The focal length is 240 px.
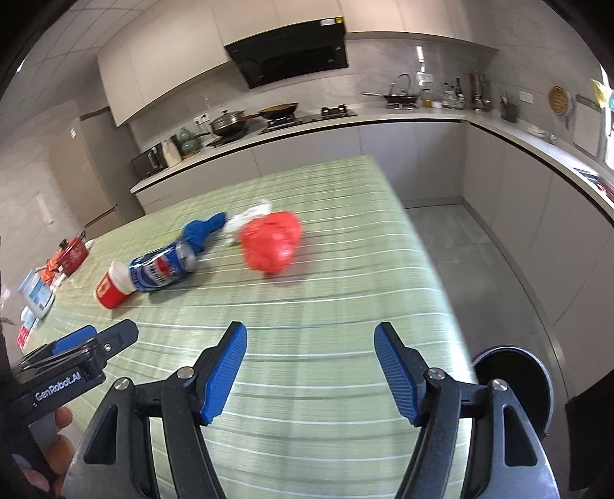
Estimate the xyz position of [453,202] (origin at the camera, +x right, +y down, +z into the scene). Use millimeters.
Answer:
(1217, -519, 1667)

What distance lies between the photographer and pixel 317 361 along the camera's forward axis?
7.99 inches

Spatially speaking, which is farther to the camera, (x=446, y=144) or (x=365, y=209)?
(x=446, y=144)

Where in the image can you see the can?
(163, 269)

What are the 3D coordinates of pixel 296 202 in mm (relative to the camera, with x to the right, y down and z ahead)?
(-22, -116, 435)

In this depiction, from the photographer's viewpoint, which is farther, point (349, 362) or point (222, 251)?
point (222, 251)

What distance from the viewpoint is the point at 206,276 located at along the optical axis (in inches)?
13.07

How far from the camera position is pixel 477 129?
1098mm

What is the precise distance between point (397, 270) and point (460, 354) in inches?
4.77

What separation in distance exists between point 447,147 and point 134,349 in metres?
1.958

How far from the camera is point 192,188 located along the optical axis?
171.7cm

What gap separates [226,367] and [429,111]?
191.0 cm

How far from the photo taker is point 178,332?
0.261 metres

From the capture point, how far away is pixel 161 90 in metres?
1.264

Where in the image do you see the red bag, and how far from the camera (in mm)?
(271, 244), 279 mm

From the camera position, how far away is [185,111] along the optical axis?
1693 mm

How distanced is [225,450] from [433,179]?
194.3cm

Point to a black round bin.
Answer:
(514, 388)

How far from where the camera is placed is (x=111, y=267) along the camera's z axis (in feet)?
1.015

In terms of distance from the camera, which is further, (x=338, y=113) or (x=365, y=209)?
(x=338, y=113)
